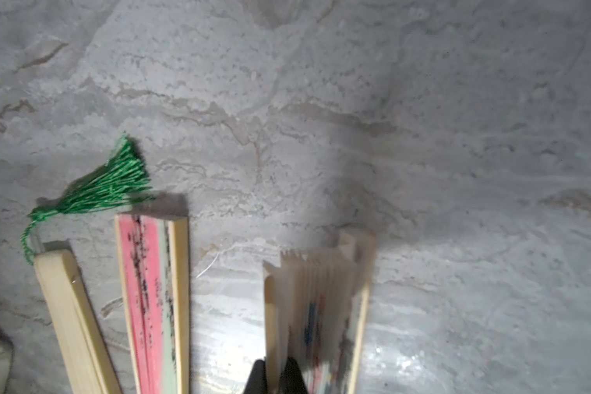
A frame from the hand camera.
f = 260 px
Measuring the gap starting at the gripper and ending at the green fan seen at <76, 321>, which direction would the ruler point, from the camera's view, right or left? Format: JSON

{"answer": "left"}

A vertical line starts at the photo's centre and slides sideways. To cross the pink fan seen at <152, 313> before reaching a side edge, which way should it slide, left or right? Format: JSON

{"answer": "left"}

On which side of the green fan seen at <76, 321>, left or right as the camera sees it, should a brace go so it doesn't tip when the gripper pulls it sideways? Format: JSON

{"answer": "right"}

